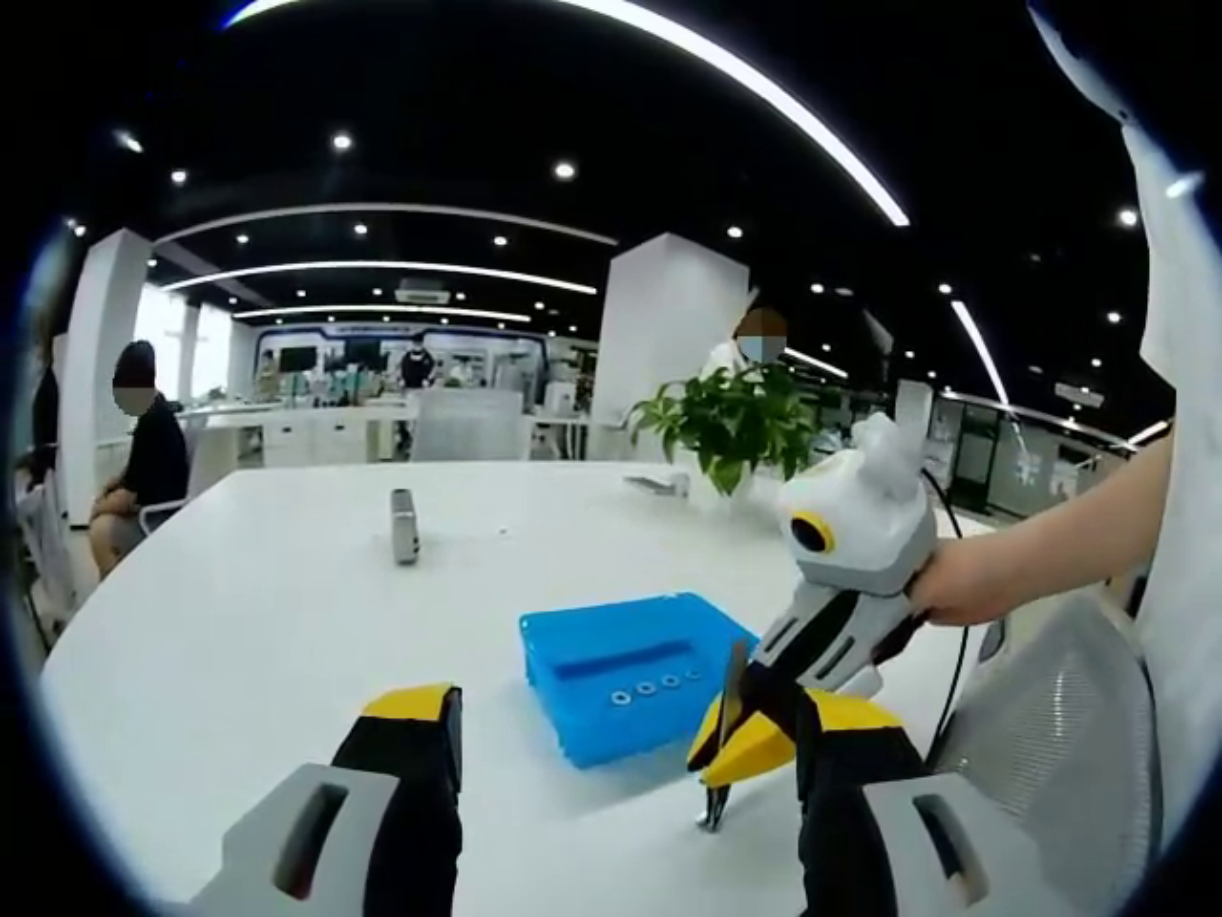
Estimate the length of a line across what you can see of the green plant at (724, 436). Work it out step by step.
Real span ≈ 22.3 cm
Opposite edges: (709, 377), (737, 485)
Span in the image = √((737 - 709)² + (485 - 377)²) = 112 px
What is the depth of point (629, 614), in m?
0.333
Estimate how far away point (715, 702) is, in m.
0.200
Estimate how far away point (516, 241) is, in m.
3.556
